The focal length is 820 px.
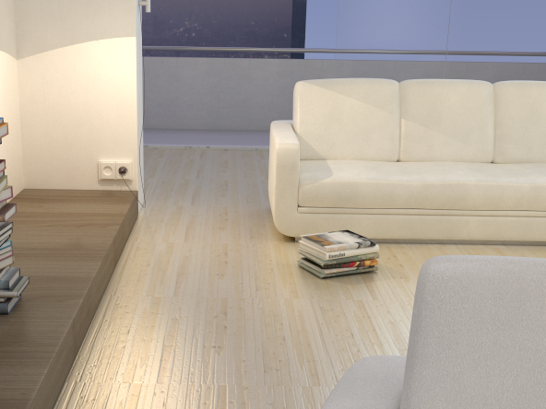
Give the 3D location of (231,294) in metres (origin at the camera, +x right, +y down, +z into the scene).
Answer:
(-0.19, 0.41, 3.71)

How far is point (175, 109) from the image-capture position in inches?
340

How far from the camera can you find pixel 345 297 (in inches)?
147

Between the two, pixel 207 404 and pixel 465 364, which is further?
pixel 207 404

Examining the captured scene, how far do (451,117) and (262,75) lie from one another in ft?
12.5

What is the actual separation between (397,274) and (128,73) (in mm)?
2022

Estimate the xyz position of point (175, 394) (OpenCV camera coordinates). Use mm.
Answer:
(-326, 639, 2701)

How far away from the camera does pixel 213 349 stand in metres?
3.09

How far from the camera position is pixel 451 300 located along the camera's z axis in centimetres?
136

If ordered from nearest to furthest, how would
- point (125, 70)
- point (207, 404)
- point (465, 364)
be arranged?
point (465, 364) → point (207, 404) → point (125, 70)

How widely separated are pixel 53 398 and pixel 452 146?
3240 mm

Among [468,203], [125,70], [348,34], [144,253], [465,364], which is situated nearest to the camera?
[465,364]

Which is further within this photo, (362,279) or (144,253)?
(144,253)

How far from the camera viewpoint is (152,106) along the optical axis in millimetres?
8612

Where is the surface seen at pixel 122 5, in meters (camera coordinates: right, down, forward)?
(-0.88, -1.16, 4.80)

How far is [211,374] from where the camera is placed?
2868mm

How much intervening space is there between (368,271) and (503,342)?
2.78 meters

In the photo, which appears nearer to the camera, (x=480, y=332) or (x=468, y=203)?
(x=480, y=332)

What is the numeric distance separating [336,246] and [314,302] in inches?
16.5

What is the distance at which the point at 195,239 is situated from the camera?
15.1 ft

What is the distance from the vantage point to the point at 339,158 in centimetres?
505

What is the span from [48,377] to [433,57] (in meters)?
5.82

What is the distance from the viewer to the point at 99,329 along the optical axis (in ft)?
10.6
